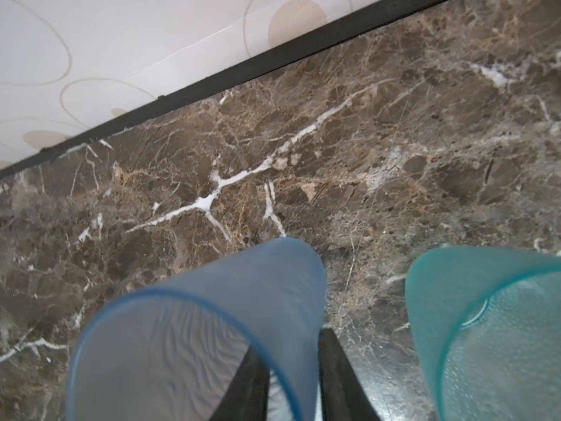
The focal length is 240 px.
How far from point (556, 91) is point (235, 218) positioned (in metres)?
0.257

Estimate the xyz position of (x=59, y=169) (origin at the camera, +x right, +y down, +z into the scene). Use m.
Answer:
(-0.261, -0.046, 0.297)

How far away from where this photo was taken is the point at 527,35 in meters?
0.154

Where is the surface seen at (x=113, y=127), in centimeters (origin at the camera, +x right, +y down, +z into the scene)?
(-19.1, -9.0, 28.3)

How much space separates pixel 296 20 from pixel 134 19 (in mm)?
134

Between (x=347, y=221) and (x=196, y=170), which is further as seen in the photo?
(x=196, y=170)

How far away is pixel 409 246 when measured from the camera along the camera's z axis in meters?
0.178

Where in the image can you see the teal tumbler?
[523,328]

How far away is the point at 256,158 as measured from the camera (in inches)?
8.58

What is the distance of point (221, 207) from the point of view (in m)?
0.229

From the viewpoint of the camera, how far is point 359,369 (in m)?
0.189

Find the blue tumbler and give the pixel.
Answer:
[250,278]

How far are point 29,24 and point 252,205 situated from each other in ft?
0.674

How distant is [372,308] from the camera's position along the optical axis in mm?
186

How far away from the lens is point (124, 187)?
0.873 feet

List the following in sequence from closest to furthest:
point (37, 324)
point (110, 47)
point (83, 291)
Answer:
point (110, 47) → point (83, 291) → point (37, 324)

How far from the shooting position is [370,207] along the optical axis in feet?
0.612

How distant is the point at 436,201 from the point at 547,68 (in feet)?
0.361

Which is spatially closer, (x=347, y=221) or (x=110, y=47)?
(x=347, y=221)
